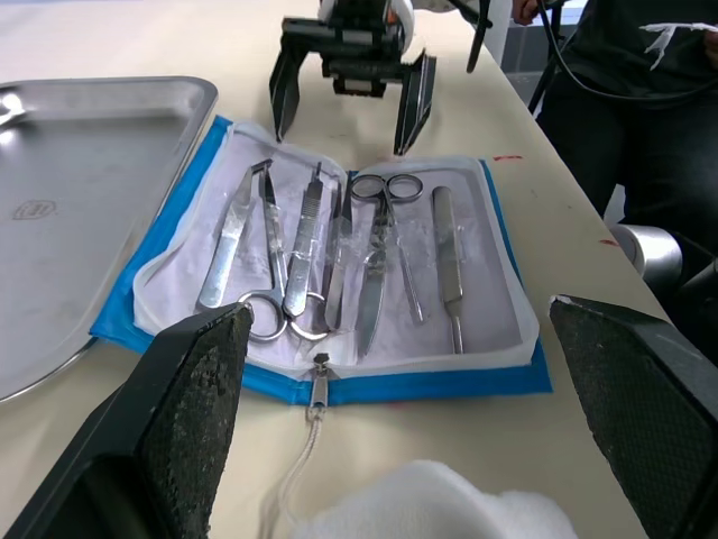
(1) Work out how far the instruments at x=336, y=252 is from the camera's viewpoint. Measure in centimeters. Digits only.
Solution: 22.7
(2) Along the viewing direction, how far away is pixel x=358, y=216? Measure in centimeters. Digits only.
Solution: 25.0
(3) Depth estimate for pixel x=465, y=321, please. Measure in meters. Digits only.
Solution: 0.197
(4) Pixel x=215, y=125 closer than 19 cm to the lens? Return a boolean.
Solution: false
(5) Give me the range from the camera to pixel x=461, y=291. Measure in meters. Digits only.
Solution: 0.210
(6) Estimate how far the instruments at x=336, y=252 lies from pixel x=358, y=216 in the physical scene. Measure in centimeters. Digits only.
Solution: 3.4
